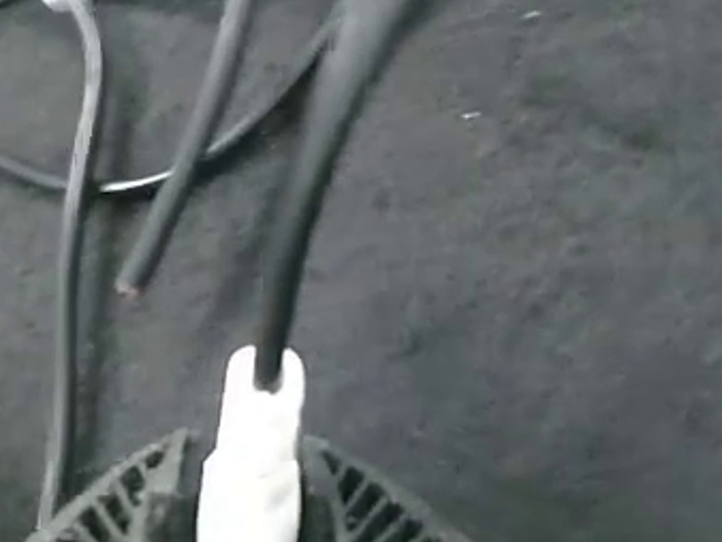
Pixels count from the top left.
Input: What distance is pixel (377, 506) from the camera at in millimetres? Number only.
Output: 113
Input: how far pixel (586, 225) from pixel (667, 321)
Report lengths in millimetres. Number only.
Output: 20
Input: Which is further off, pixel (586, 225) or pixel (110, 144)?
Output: pixel (110, 144)
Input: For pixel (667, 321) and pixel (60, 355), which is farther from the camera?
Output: pixel (60, 355)
